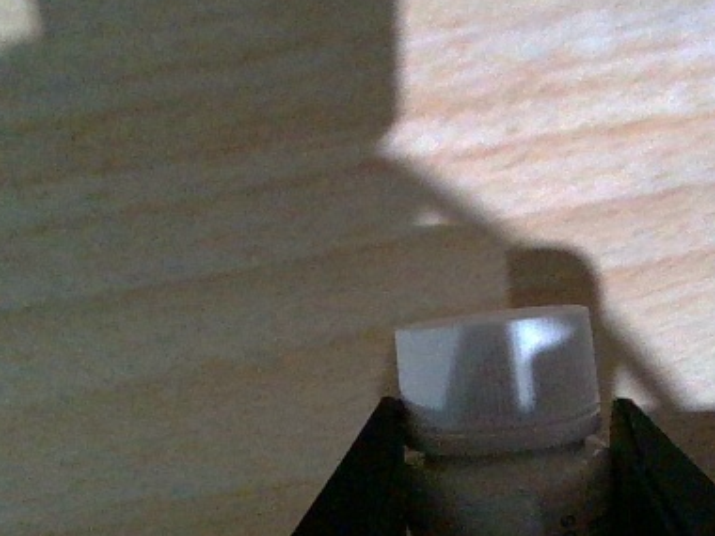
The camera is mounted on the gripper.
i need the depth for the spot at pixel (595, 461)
8.9 cm

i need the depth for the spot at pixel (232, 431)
14.4 cm

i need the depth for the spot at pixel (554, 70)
14.2 cm

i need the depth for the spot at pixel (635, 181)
14.0 cm

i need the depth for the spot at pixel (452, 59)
14.4 cm

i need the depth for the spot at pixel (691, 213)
13.9 cm

